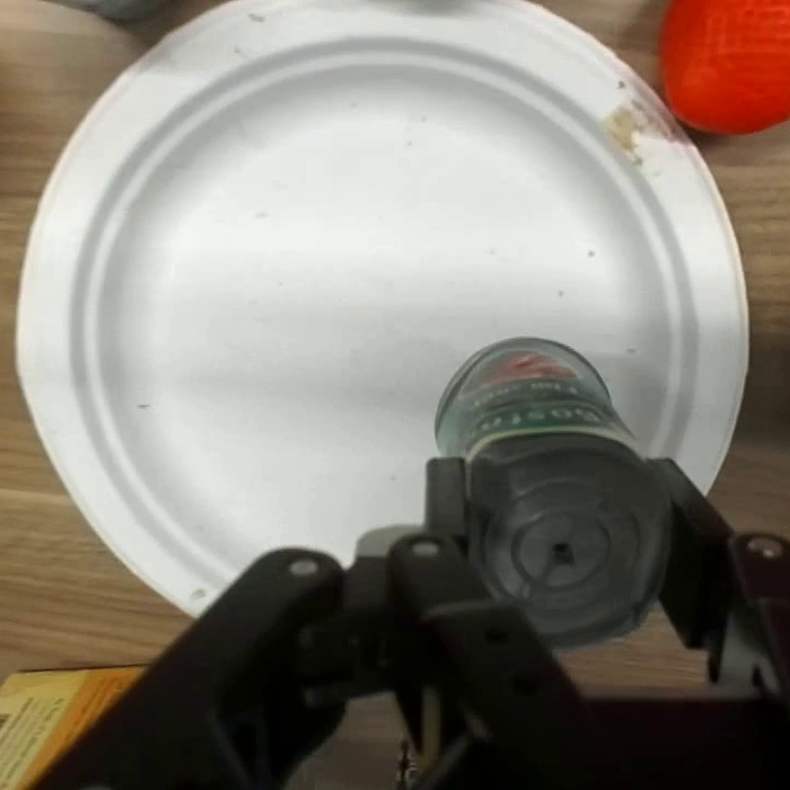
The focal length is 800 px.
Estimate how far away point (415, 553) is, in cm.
12.4
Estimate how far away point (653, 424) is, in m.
0.246
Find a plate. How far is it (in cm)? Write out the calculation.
Location: (315, 263)
Endpoints: (16, 356), (715, 184)
Apparent span = √((715 - 16)² + (356 - 184)²) = 720 px
Real span ≈ 21.3 cm
Depth = focal length × real span / apparent span = 800 × 21.3 / 720 = 23.7 cm
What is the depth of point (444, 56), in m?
0.220
